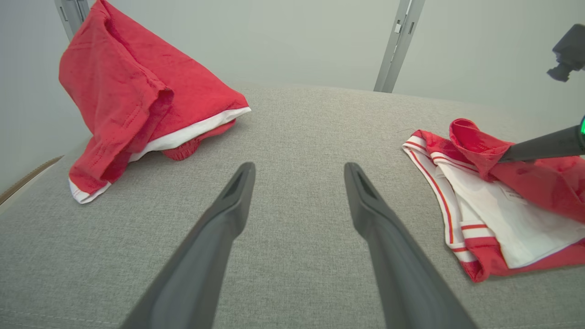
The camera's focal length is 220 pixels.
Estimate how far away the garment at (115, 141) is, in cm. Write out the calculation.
Real size ≈ 19.3 cm
Opposite edges: (76, 200), (177, 49)
Size in pixels = √((177 − 76)² + (200 − 49)²) = 182 px
Depth = focal length × real size / size in pixels = 220 × 19.3 / 182 = 23.3 cm
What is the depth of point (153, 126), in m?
0.224
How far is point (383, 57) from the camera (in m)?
0.761
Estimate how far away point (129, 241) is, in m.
0.190
